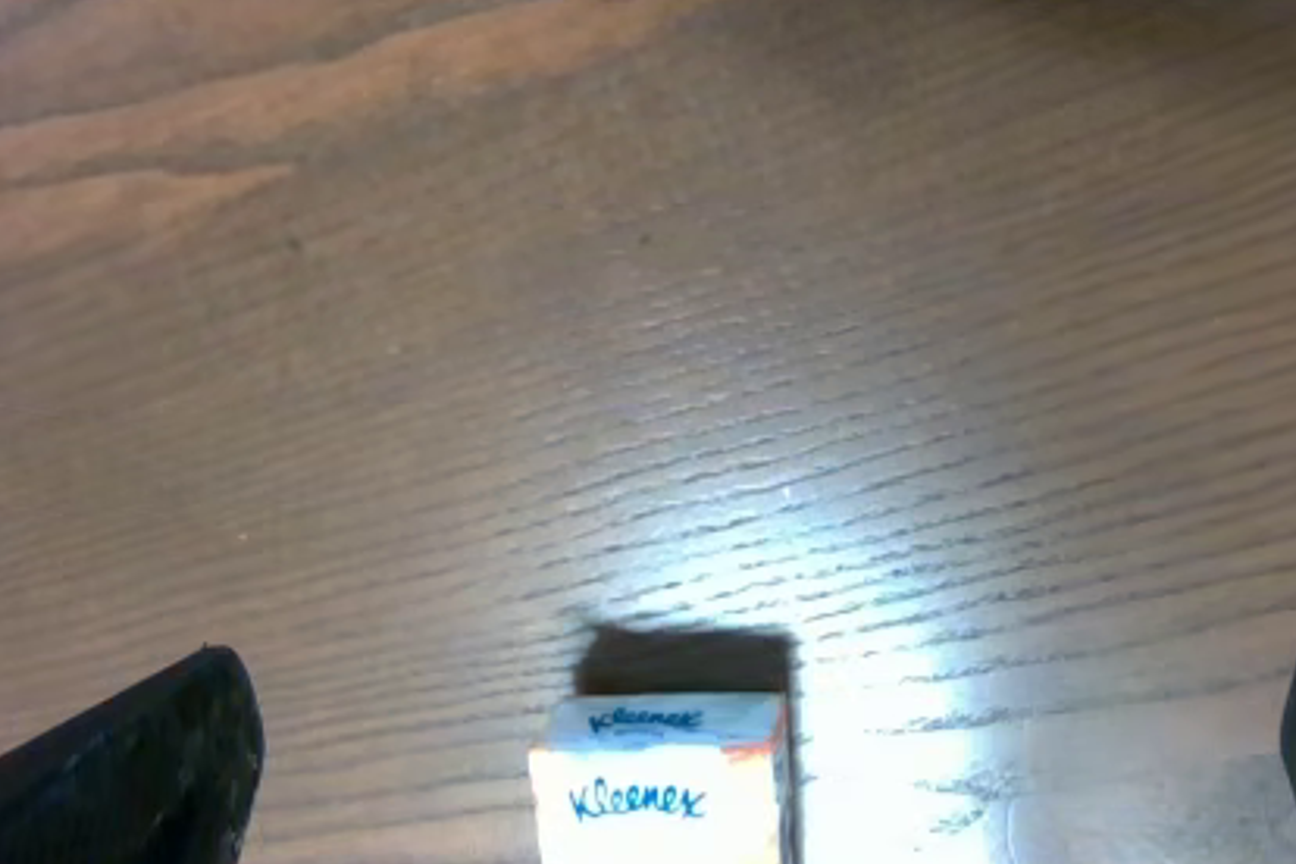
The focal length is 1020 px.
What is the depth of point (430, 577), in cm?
24.0
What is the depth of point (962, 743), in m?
0.224
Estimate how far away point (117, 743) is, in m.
0.074
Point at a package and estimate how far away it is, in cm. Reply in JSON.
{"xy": [655, 768], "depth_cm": 20.9}
